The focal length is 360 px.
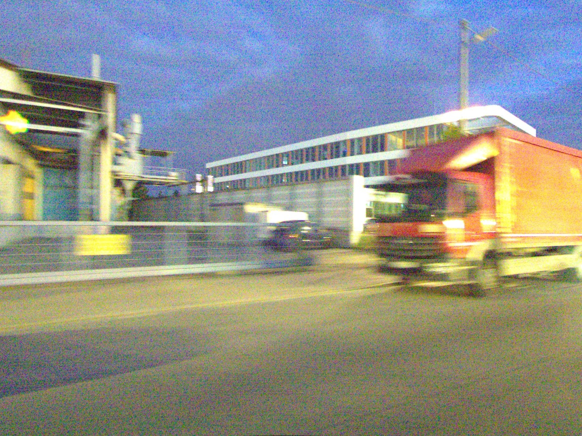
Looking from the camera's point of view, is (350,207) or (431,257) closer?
(431,257)

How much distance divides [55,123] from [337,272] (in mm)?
20943

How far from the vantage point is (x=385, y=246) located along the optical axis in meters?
8.42

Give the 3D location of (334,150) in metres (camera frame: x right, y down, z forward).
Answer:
(7.36, -11.03, 60.80)

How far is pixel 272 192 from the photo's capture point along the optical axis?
26013 millimetres

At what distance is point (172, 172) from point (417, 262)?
30294 mm

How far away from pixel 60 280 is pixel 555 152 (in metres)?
12.5

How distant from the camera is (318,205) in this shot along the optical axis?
22.7 metres

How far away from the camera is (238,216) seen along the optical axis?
2266cm

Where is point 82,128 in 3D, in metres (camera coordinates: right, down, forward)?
(-10.81, -4.45, 18.50)

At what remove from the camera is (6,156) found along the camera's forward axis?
1993 centimetres

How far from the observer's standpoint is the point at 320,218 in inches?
879

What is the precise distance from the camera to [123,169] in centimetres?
3045

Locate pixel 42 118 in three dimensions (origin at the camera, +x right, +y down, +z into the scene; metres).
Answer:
(-15.00, -5.74, 21.41)

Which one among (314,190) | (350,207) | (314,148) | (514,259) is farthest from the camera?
(314,148)

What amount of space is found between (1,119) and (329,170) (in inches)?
1953

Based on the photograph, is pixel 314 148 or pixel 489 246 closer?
pixel 489 246

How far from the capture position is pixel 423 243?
24.9 feet

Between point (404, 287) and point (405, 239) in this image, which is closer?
point (405, 239)

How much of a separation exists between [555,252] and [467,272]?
4.33m

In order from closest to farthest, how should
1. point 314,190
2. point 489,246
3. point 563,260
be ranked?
1. point 489,246
2. point 563,260
3. point 314,190

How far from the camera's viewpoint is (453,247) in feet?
23.5

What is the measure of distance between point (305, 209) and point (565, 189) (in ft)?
50.1
